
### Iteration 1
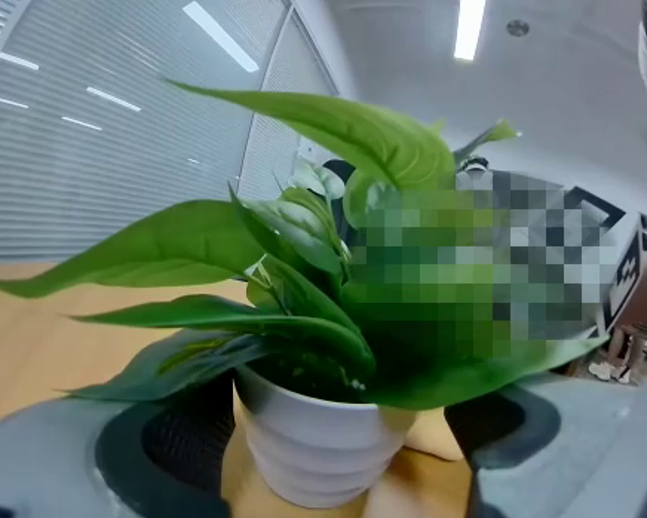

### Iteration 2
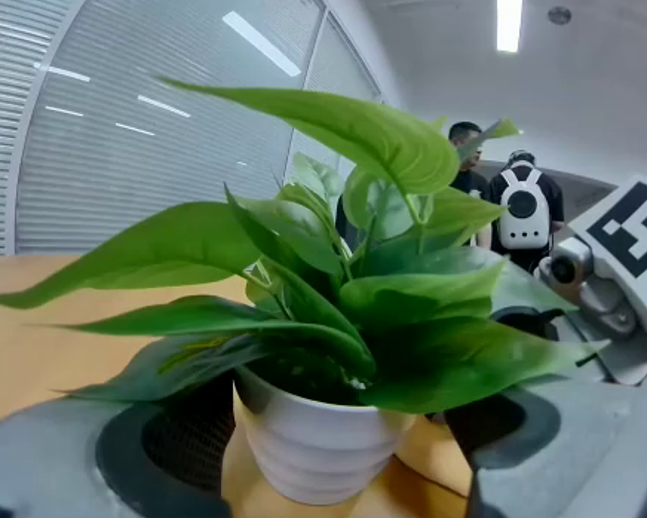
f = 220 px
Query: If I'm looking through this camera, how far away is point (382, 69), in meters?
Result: The camera is 1.89 m from point (382, 69).
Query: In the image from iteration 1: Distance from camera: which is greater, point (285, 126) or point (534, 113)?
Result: That would be point (534, 113).
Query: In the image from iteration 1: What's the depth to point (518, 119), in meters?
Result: The camera is 2.08 m from point (518, 119).
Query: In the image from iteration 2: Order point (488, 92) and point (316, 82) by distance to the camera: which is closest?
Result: That's point (316, 82).
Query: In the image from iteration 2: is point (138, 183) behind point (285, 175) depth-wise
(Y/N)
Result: N
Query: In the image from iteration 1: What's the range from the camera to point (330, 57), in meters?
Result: Roughly 1.71 m from the viewpoint.
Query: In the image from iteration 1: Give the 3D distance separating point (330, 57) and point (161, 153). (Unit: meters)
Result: 1.94 m or so.
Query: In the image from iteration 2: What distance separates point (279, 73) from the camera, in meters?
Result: 0.98 m or so.
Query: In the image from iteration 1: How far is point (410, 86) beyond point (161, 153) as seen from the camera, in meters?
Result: Roughly 1.95 m.
